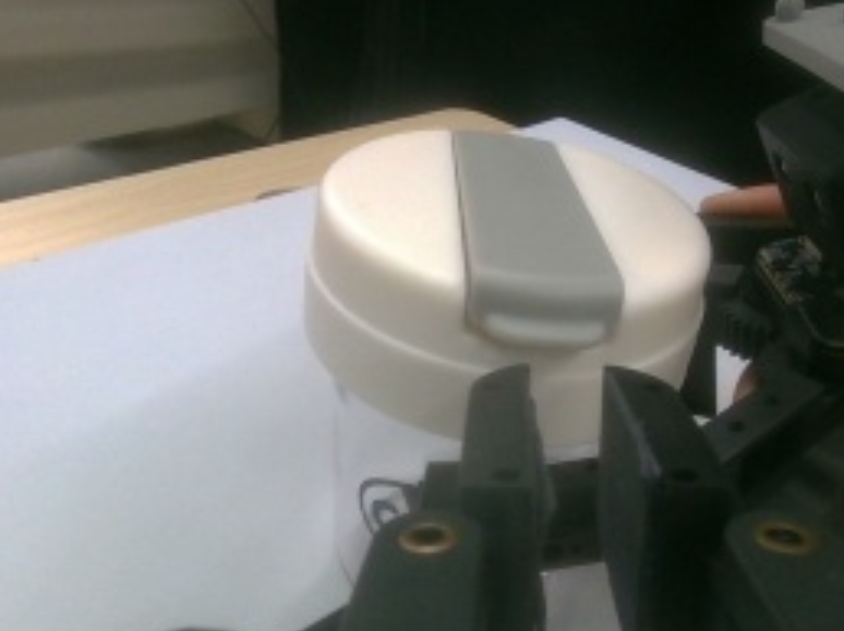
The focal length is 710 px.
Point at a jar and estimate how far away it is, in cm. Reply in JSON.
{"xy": [508, 269], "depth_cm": 10.1}
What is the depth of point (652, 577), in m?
0.078
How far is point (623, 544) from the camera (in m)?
0.087
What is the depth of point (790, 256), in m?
0.164
